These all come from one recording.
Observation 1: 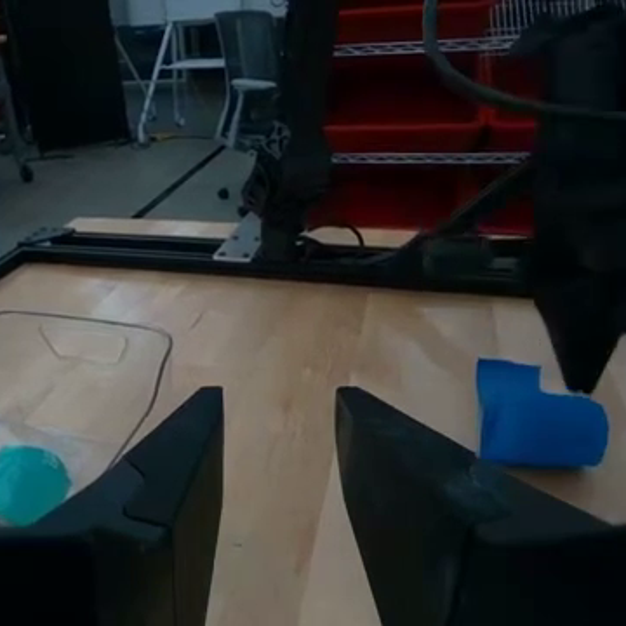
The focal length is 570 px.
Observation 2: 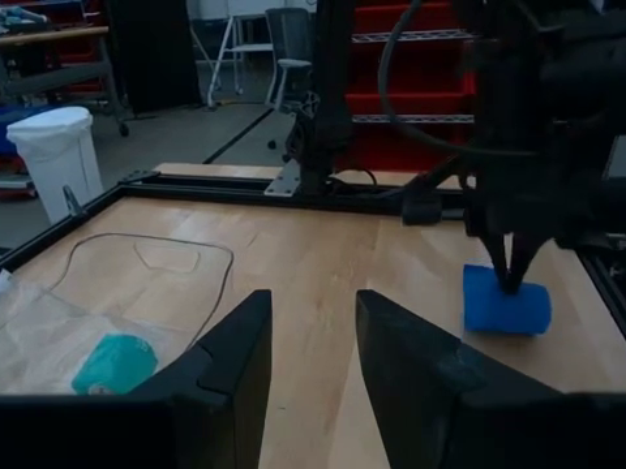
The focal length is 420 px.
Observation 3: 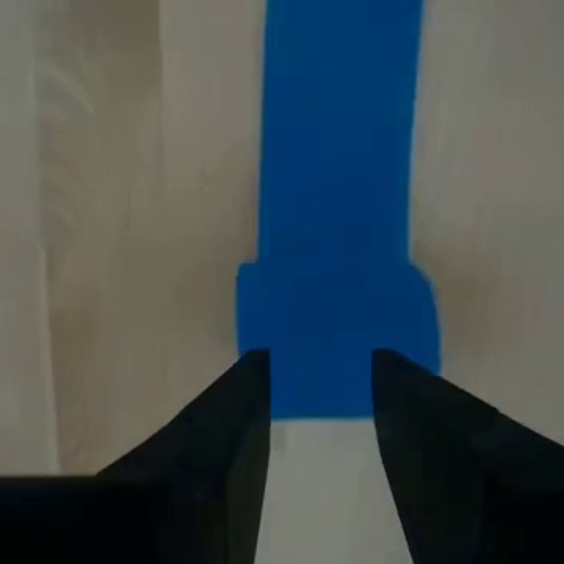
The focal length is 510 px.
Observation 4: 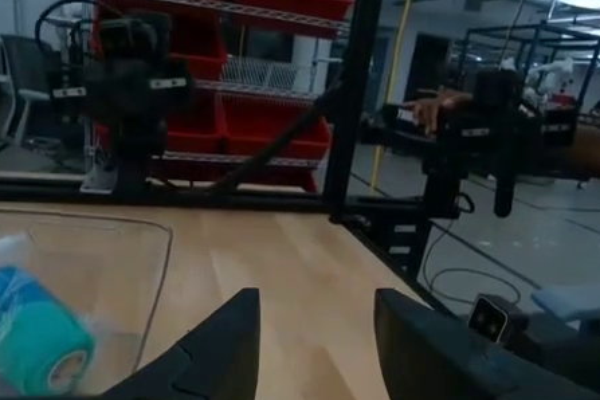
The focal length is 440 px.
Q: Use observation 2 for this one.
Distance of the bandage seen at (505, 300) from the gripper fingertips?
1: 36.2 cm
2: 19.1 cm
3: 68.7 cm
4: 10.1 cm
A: 1: 36.2 cm
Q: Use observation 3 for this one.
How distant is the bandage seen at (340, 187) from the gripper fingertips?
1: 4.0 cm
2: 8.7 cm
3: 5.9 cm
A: 2: 8.7 cm
